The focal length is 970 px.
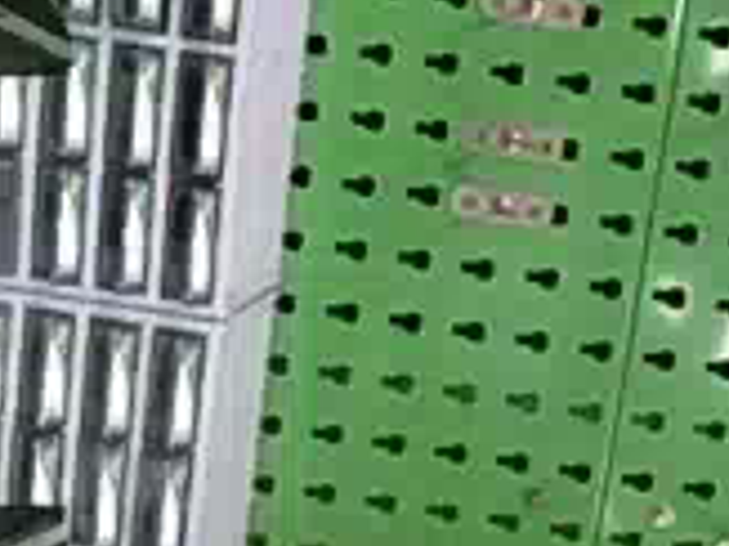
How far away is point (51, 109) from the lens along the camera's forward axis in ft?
2.03

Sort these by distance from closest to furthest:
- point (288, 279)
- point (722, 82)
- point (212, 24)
1. point (212, 24)
2. point (722, 82)
3. point (288, 279)

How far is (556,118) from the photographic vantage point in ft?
2.37

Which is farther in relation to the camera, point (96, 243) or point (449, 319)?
point (449, 319)

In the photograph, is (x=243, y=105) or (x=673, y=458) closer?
(x=243, y=105)

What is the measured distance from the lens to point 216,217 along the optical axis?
61.4cm

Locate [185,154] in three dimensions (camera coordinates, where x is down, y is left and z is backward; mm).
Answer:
(-73, 107, -613)

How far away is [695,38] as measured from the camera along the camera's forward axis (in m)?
0.70

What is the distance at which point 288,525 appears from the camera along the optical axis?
2.614ft

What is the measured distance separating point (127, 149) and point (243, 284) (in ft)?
0.39

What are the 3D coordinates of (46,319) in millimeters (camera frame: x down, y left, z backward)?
(30, 197, -636)

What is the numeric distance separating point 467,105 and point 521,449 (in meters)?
0.27

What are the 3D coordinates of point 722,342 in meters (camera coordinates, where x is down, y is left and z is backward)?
(0.054, -0.278, -0.723)

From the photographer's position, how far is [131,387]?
62.8cm

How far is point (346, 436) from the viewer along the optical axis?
78.0 centimetres

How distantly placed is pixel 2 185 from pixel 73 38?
0.338 feet

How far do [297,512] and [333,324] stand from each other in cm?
15.9

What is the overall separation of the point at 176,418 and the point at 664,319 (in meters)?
0.37

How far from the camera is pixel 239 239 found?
25.47 inches

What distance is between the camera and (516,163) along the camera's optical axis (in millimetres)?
730

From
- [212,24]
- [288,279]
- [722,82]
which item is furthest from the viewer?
[288,279]

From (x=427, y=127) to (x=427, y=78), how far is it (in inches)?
1.52
